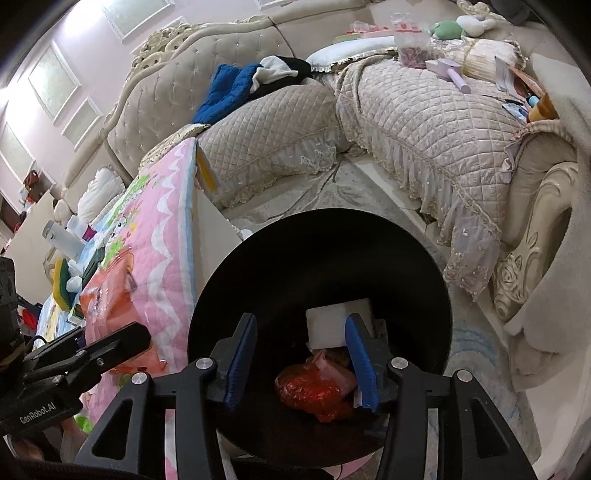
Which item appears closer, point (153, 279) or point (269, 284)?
point (153, 279)

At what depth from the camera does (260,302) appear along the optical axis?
24.5cm

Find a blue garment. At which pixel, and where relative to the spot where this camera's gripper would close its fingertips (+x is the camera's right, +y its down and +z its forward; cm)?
(229, 89), offset (-39.4, -103.8, 86.4)

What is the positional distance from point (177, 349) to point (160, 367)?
0.023 metres

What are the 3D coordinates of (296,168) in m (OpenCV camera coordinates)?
(-0.004, -0.448, 1.019)

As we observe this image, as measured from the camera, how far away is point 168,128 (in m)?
1.166

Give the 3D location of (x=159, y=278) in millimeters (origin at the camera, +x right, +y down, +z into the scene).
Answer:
(-133, 15, 190)

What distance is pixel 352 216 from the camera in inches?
7.23

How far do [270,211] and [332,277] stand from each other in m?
0.792

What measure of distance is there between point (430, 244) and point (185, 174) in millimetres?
698

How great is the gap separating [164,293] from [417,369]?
0.659 feet

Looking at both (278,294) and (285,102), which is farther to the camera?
(285,102)

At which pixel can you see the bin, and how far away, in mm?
(259,281), 235 mm

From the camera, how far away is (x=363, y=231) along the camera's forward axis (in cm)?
19.0

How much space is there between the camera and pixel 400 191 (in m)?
0.791

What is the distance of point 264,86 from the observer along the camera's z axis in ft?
2.910

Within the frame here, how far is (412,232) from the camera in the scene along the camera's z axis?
69.6cm

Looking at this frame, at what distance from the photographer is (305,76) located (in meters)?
0.926

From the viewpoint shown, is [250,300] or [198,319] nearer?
[198,319]

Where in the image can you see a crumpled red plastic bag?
[314,391]

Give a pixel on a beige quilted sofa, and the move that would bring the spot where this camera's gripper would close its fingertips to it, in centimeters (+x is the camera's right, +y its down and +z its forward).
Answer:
(425, 122), offset (31.7, -38.6, 29.3)
